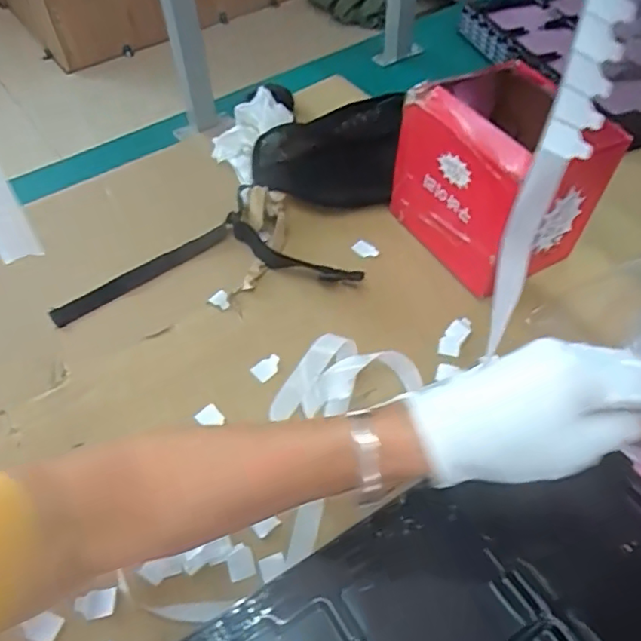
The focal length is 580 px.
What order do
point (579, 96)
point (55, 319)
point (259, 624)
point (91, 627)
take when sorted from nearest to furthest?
point (579, 96) < point (259, 624) < point (91, 627) < point (55, 319)

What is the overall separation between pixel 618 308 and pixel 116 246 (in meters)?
0.469

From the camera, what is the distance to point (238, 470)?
30.7 centimetres

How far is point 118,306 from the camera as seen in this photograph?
1.817ft

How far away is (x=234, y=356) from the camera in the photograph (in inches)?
20.63

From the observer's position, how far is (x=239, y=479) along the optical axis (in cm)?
30.8

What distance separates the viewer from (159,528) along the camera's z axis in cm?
30.5

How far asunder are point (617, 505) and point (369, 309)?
0.309m

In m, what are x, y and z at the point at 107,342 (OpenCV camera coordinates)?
(-0.193, 0.020, 0.523)

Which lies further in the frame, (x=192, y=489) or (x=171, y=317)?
(x=171, y=317)

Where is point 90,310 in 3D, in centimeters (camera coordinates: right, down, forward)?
(-21.9, -1.0, 55.0)

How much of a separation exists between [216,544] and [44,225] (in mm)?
380

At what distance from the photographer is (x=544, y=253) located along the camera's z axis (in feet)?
1.825

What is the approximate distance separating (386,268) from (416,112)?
0.529 feet

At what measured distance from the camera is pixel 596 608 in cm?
35.0

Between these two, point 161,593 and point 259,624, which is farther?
point 161,593

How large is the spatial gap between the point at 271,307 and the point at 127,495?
28.7 cm

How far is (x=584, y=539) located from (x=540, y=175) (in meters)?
0.228

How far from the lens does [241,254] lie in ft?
1.963

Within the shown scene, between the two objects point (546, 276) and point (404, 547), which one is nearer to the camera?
point (404, 547)

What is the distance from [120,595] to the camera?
0.395 metres

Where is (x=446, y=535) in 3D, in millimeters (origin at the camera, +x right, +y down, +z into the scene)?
(80, 137, 372)

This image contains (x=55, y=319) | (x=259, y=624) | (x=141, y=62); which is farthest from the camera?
(x=141, y=62)
